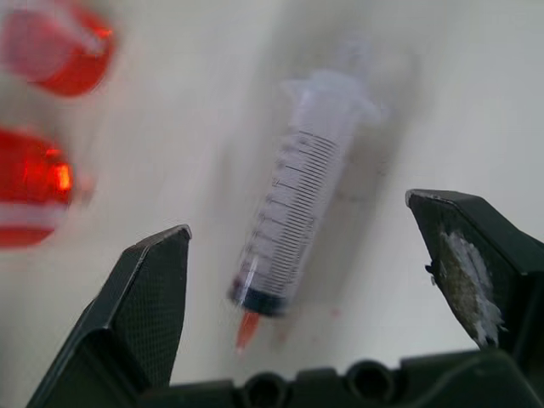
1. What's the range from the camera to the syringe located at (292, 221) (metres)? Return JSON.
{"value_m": 0.157}
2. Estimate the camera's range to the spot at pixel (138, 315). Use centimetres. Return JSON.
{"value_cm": 6.7}
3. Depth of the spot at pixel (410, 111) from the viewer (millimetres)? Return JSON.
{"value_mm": 172}
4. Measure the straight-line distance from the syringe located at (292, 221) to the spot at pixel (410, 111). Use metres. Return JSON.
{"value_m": 0.084}
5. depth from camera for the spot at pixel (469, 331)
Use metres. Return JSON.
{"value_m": 0.073}
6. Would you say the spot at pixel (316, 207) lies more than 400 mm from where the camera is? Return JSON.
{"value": false}
